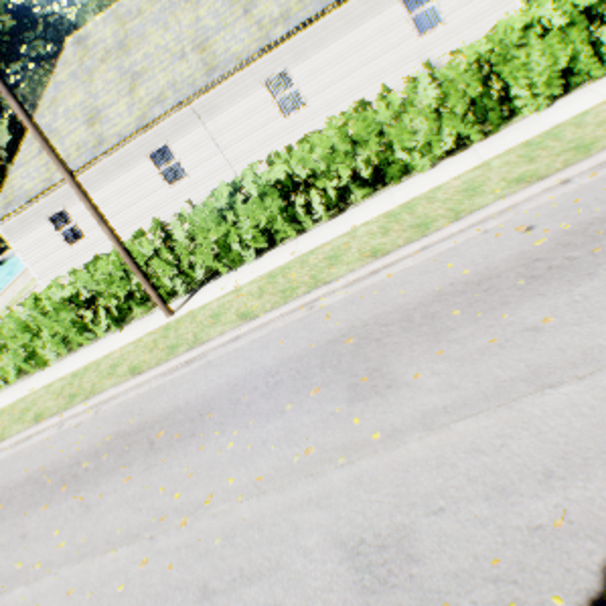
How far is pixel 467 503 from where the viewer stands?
20.3 ft

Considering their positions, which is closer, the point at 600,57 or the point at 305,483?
the point at 305,483

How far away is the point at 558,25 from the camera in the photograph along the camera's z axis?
12105 millimetres

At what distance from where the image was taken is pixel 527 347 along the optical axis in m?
7.54

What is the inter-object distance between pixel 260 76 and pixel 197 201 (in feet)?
17.0

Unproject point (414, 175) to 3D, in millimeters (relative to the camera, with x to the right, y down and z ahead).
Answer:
(2245, -2677, 13683)

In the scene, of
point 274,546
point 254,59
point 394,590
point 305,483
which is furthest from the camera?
point 254,59

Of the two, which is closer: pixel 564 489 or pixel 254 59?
pixel 564 489

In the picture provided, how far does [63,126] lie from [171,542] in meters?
20.7

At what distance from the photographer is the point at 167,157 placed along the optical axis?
2342 centimetres

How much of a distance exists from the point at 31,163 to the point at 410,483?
889 inches

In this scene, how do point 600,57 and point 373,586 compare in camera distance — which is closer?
point 373,586

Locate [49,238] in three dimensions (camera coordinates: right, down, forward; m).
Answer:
(-10.18, -2.61, 24.84)

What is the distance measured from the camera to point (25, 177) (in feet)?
79.9

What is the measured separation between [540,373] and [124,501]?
5819 mm

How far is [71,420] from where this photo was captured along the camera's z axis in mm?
12836

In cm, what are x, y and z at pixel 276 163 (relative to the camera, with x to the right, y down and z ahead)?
(-64, -316, 1444)

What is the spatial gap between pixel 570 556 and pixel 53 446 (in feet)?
32.0

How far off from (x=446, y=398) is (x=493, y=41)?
7.90m

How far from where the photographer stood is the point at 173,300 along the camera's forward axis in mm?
15372

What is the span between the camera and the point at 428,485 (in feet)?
21.7

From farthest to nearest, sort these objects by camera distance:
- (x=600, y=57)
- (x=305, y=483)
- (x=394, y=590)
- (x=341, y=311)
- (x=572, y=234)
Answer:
(x=600, y=57), (x=341, y=311), (x=572, y=234), (x=305, y=483), (x=394, y=590)

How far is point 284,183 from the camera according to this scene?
13765mm
